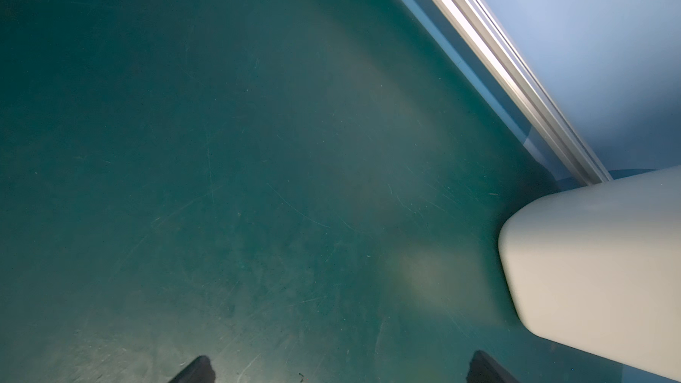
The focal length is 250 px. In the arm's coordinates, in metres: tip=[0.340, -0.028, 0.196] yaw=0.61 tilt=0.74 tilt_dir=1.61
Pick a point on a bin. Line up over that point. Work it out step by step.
Bin: at (612, 262)
Spot straight below the gripper: (256, 289)
Offset right in the image ≈ 0.365 m
Offset up in the image ≈ 0.023 m
Image right, in the arm's axes = (cos(yaw), sin(yaw)) = (cos(0.61), sin(0.61)) = (0.820, 0.573)
Image up, in the arm's axes = (-sin(yaw), cos(yaw)) = (-0.573, 0.820)
Move = offset right × image right + offset up × image up = 0.365 × (0.820, 0.573) + 0.023 × (-0.573, 0.820) = (0.286, 0.228) m
New position = tip + move = (0.340, -0.028) + (0.286, 0.228) = (0.626, 0.200) m
Distance to move = √(0.286² + 0.228²) = 0.366 m
Already lined up (within 0.02 m)? 0.366 ≥ 0.02, so no
